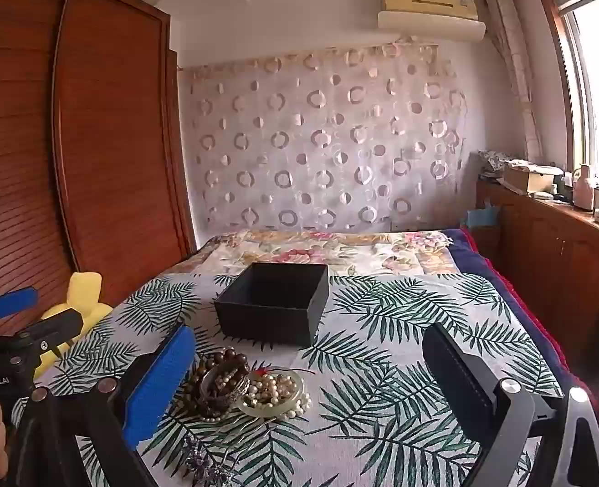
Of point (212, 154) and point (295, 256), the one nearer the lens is point (295, 256).
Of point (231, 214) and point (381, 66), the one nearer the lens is point (381, 66).
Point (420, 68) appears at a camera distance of one hundred seventy-three centimetres.
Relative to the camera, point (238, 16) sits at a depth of one hundred eighty-three centimetres.
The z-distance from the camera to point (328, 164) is two hundred fourteen centimetres.
